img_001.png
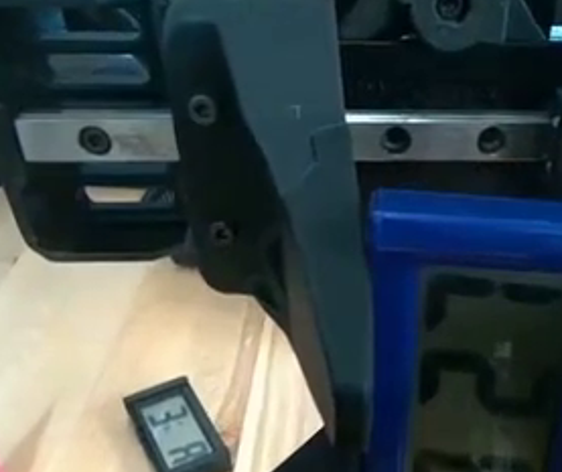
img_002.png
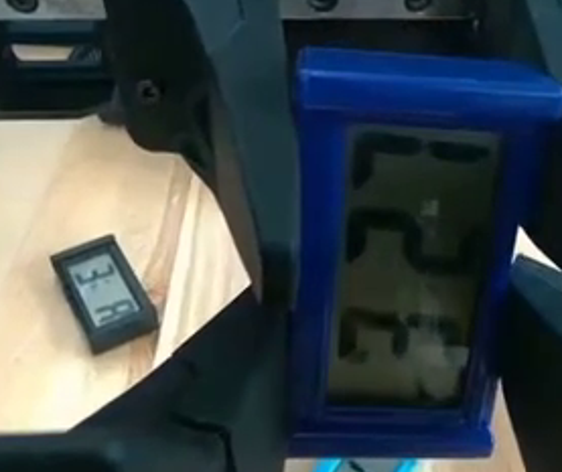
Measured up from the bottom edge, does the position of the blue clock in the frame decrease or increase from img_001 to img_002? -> Increase
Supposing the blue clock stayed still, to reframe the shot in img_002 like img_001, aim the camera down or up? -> Up
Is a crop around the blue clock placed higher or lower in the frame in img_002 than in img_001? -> Higher
